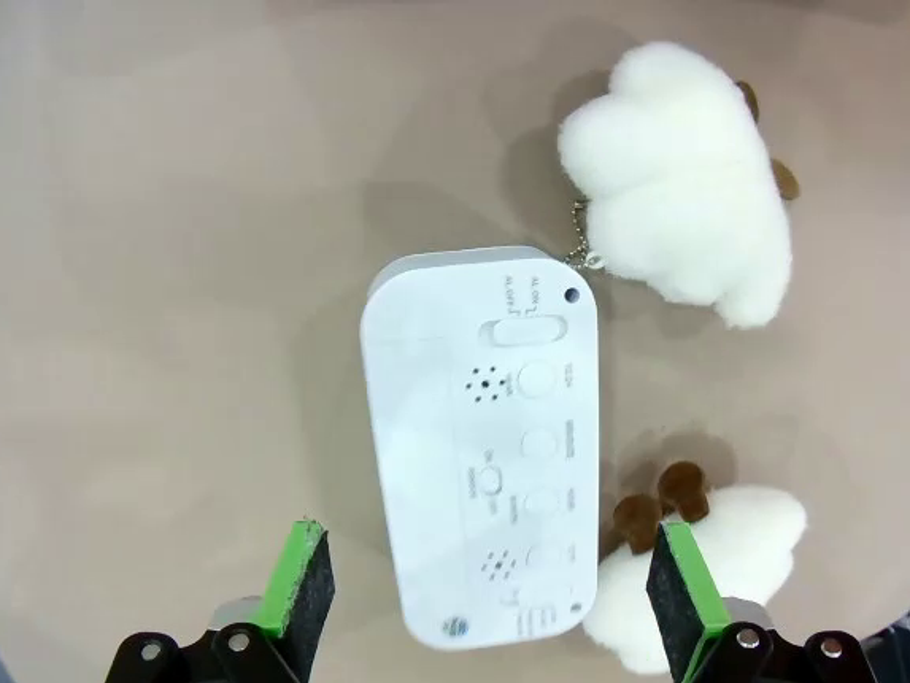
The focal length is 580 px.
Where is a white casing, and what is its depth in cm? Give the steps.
Location: (480, 350)
Opposite edges: (376, 457), (598, 437)
Apparent size = √((598 - 376)² + (457 - 437)²) = 223 px
True size ≈ 6.8 cm
Distance from the camera = focal length · true size / apparent size = 580 · 6.8 / 223 = 17.7 cm
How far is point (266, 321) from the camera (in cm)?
20.0
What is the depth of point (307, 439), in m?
0.214
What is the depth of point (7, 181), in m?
0.170
